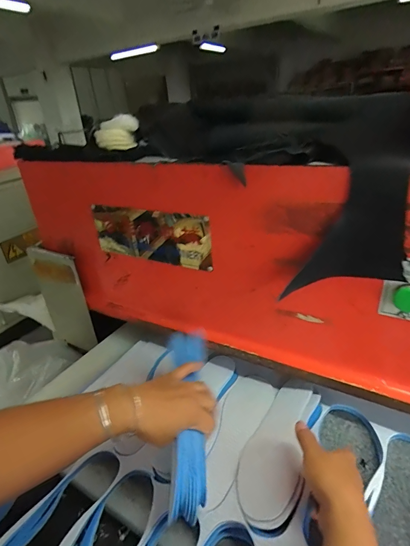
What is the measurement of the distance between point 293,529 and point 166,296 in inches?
16.51

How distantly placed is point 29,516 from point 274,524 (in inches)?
12.77

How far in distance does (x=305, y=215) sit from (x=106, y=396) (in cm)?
34.5

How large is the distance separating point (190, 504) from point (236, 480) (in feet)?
0.309

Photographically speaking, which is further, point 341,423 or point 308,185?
point 341,423

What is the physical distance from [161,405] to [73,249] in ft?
1.642

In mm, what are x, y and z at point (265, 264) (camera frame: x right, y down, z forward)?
(97, -13, 519)

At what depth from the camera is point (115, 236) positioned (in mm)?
676

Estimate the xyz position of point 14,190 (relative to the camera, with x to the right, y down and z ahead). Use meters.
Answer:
(-0.587, -0.256, 0.999)

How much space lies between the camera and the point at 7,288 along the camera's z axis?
3.448 ft

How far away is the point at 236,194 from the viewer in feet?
1.581

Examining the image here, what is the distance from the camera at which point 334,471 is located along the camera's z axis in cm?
35.0

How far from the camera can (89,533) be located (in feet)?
1.402

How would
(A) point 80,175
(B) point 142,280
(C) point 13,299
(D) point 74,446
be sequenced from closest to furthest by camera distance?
(D) point 74,446, (A) point 80,175, (B) point 142,280, (C) point 13,299

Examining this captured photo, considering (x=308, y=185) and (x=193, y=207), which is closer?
(x=308, y=185)

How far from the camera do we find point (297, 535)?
1.211 ft

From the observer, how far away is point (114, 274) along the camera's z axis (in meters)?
0.714

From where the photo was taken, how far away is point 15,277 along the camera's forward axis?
1057 mm

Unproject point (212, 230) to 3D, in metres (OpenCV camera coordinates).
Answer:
(0.012, -0.071, 0.549)

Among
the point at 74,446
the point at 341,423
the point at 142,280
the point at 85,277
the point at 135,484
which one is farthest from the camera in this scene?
the point at 85,277

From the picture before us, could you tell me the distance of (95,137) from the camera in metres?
0.606

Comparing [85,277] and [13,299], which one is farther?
[13,299]

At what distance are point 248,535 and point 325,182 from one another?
17.43 inches
